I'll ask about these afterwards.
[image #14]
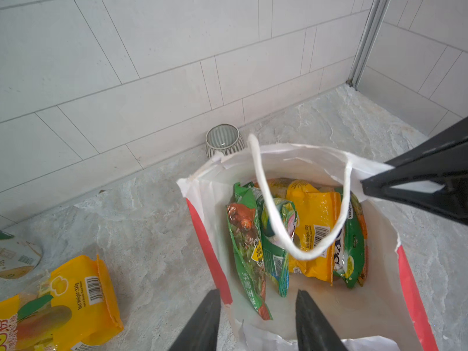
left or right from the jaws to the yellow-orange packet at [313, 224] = right
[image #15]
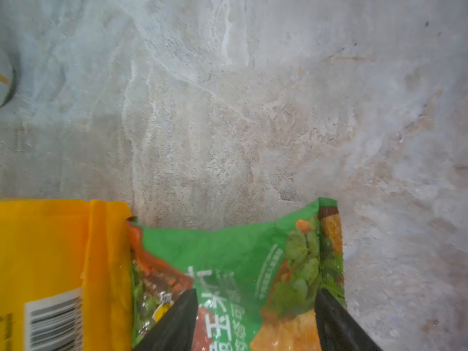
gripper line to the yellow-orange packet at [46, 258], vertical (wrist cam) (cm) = 1.5 up
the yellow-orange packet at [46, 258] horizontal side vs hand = left
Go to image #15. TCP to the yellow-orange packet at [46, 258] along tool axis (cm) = 1.1
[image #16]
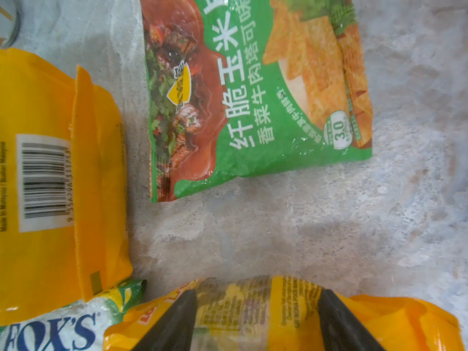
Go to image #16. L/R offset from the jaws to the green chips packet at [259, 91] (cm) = 0.3 to the right
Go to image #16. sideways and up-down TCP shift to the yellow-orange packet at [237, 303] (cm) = 0.8 to the left and 0.2 down
